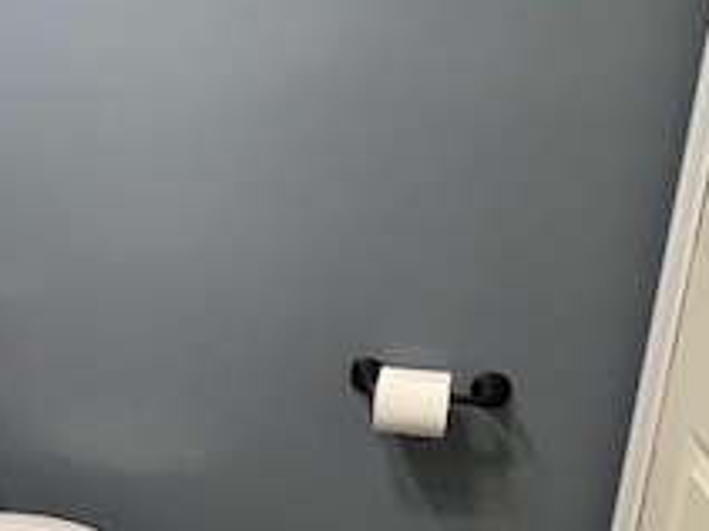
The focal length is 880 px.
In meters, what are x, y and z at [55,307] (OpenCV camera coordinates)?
(-0.55, 0.07, 1.55)

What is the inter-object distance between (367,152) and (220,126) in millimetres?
239

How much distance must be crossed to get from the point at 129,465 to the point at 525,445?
26.9 inches

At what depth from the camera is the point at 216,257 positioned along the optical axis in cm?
150

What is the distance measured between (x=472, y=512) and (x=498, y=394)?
0.22 m

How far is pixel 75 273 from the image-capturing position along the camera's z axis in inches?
60.4

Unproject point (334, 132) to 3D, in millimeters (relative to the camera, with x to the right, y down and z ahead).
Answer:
(-48, -205, 1455)

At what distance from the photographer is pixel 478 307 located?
4.86ft

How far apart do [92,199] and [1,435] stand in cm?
51

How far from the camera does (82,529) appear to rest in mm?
1459

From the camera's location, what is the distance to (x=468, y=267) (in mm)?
1472

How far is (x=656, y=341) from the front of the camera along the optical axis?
1.40 meters

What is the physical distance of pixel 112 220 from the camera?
1509mm

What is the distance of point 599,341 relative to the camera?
1.47 meters

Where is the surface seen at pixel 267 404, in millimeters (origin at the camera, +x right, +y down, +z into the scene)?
(-159, 244, 1543)

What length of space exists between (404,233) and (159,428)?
1.81 feet

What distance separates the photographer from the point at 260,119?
1.46 metres

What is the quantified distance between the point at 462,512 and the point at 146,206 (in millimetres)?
739
